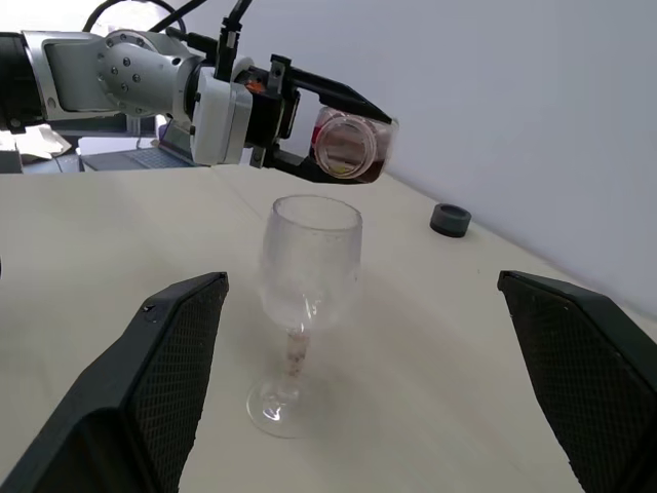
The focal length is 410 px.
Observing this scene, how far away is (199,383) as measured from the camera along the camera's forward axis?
0.083 metres

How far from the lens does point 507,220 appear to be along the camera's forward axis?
720 mm

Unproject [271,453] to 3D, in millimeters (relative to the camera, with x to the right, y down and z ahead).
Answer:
(-36, 150, 294)

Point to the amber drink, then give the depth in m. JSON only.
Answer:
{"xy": [369, 165], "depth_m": 0.295}

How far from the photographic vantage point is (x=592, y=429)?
69mm

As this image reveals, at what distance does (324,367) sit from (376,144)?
207 millimetres

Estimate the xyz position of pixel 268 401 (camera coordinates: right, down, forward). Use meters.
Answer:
(-0.043, 0.126, 0.333)

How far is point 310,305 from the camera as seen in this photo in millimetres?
268

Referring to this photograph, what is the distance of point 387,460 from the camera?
0.997 feet

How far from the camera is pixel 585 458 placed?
71 mm

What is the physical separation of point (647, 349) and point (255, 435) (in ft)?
0.947

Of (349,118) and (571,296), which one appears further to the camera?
(349,118)

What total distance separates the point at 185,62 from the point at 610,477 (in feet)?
1.035

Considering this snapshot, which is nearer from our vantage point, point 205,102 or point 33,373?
point 205,102

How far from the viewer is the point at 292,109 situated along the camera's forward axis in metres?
0.302

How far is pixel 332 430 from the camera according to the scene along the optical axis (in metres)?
0.319

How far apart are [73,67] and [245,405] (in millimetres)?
287

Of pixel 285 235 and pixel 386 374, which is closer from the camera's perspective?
pixel 285 235
